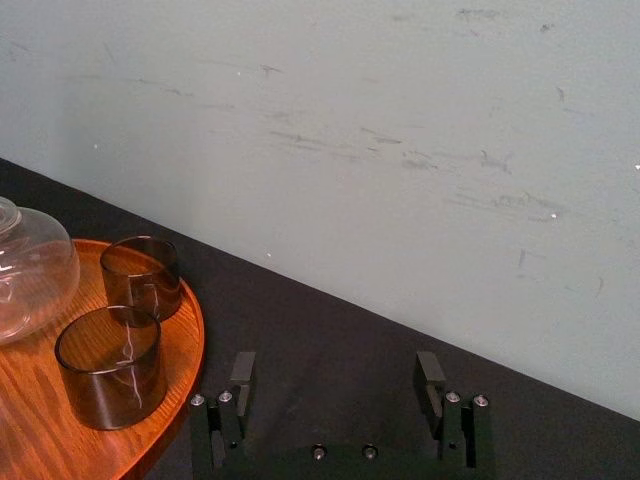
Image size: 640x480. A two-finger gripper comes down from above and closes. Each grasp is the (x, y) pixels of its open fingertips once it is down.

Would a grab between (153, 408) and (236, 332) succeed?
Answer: No

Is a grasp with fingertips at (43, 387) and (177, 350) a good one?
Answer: Yes

